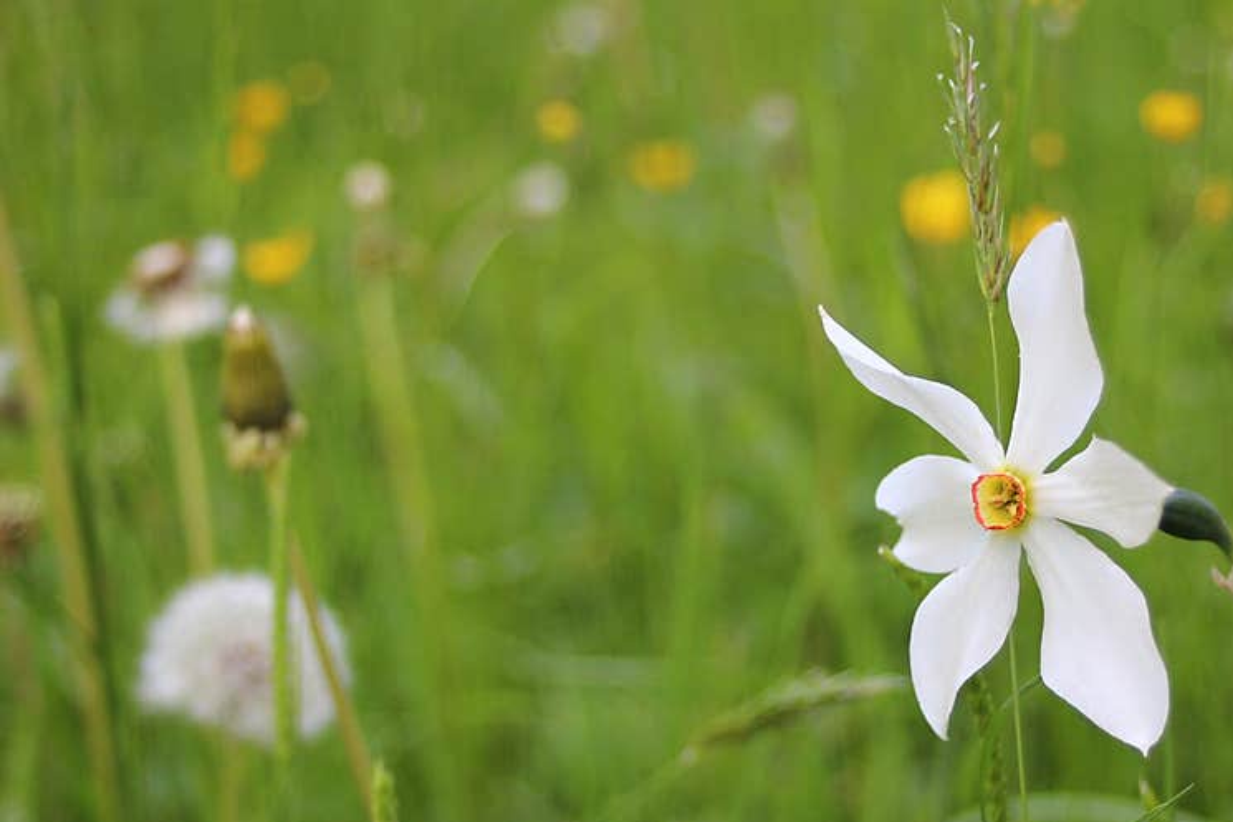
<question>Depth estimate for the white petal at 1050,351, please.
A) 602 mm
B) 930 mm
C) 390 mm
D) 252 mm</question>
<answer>D) 252 mm</answer>
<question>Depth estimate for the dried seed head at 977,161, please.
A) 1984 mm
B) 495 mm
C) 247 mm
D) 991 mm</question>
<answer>C) 247 mm</answer>
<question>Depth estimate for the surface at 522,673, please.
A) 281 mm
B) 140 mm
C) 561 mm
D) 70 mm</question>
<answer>C) 561 mm</answer>
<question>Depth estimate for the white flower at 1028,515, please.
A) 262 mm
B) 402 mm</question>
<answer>A) 262 mm</answer>
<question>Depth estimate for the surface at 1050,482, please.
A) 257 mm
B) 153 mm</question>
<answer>A) 257 mm</answer>
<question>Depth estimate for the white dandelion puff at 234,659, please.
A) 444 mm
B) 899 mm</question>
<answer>A) 444 mm</answer>
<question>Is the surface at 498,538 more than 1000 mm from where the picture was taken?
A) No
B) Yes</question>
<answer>A) No</answer>
